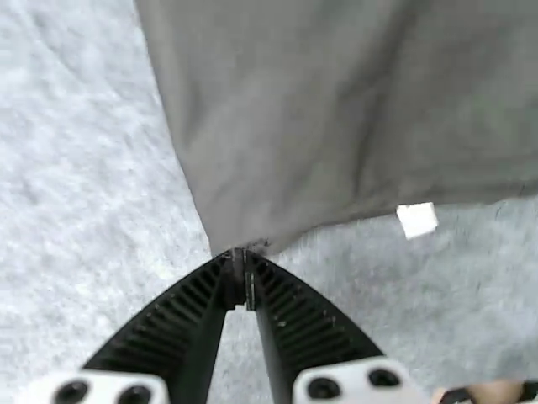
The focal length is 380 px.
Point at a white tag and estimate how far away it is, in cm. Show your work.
Pixel: (417, 218)
Edge pixels: (401, 223), (435, 213)
Size in the image = √((435 - 401)² + (223 - 213)²) = 35 px
Real size ≈ 1.9 cm
Distance = focal length · real size / size in the image = 380 · 1.9 / 35 = 20.6 cm
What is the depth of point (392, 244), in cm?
21.0
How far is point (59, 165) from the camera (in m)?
0.193
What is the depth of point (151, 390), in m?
0.072
